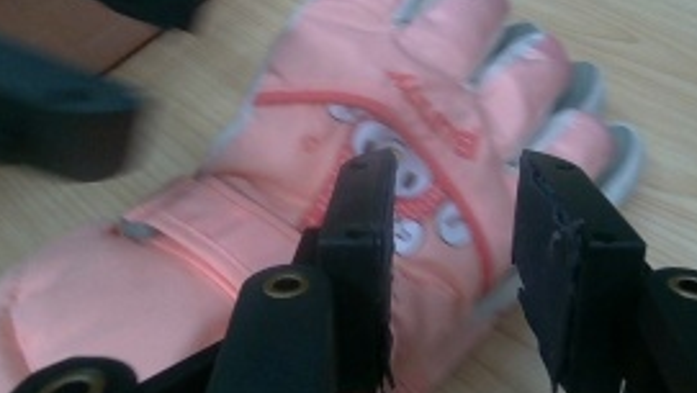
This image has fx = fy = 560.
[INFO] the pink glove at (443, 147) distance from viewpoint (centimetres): 15.1
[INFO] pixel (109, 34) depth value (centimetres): 30.0
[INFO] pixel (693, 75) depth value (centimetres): 23.9
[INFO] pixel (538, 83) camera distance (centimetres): 17.7
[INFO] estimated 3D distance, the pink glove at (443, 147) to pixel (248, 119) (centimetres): 5.4
